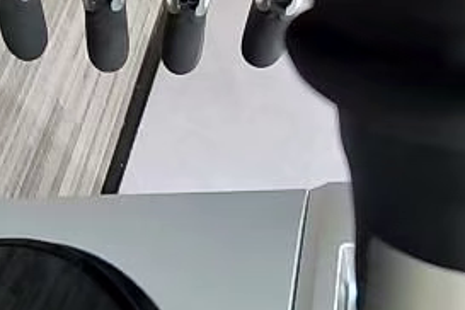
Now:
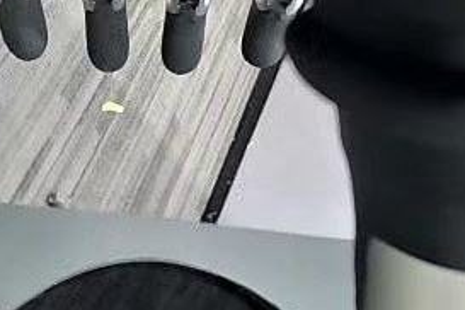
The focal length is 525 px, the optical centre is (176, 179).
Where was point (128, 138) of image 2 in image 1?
[7, 127]
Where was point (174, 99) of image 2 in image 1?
[55, 84]
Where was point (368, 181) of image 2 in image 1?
on the gripper
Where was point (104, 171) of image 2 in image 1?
out of view
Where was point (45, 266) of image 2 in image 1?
out of view
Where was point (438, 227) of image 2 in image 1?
on the gripper
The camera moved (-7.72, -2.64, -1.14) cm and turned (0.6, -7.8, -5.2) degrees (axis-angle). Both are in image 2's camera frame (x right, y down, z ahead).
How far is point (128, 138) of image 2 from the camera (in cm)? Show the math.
Same point in image 1: (7, 127)
Lens distortion: small
Corrected for the turn = (7, 127) rotated by (-0.6, 7.8, 5.2) degrees = (88, 123)
Shift in x = 88 − 128 = -40 px
Pixels from centre = 88 − 176 = -88 px
Depth = (focal length × move right − pixels from centre × move ahead) / shift = (525 × (-7.72) − (-88) × (-1.14)) / (-40) = (-4053 − 100.32) / (-40) = -4153.32 / (-40) = 103.8 cm
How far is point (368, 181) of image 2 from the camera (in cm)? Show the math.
Same point in image 1: it moves with the camera, so can't triangulate
Depth ≈ 7.0 cm
